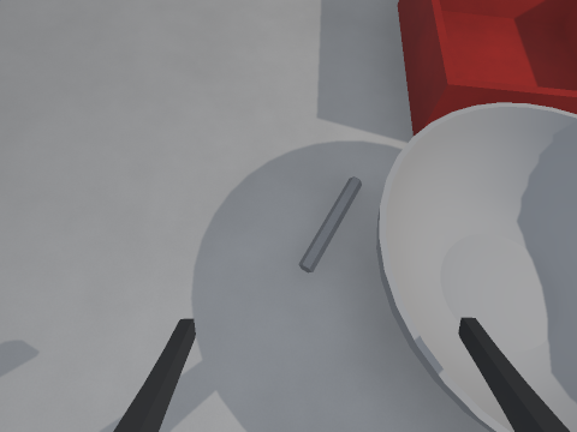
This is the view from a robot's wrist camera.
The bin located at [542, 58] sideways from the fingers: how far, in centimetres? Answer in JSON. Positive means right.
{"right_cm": 19.8}
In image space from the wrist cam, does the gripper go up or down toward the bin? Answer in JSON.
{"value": "up"}
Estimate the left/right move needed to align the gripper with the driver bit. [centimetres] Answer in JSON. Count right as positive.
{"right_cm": 0.7}
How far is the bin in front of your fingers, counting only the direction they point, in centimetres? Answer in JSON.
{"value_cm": 22.6}
